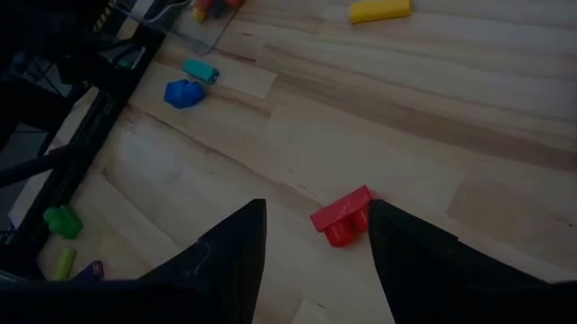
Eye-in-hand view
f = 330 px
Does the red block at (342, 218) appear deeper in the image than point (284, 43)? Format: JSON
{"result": false}
